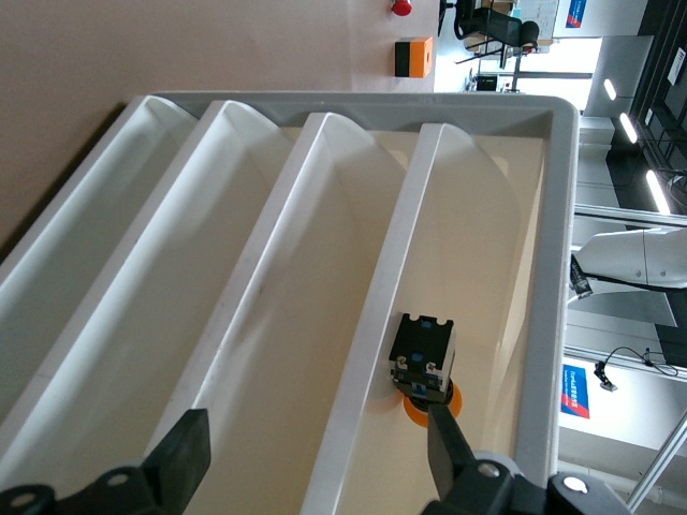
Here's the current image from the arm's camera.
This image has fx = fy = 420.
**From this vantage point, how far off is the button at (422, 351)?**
Roughly 22.0 centimetres.

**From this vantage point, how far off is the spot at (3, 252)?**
Roughly 22.9 centimetres.

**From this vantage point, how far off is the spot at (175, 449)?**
Roughly 12.4 centimetres.

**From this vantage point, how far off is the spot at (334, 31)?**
Roughly 57.9 centimetres.

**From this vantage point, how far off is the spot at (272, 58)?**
Roughly 44.7 centimetres.

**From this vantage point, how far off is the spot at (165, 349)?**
Roughly 24.1 centimetres.

